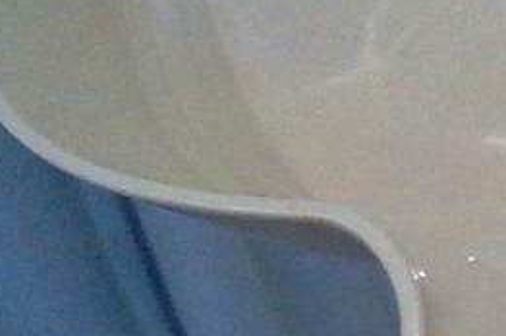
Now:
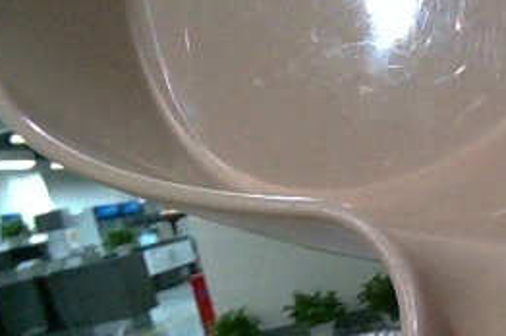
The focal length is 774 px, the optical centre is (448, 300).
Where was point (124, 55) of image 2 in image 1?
moved
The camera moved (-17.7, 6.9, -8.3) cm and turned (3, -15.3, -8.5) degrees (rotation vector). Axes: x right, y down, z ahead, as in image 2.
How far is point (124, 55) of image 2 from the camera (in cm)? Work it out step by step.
In image 1: it moved, so can't triangulate
Estimated depth ≈ 19.5 cm
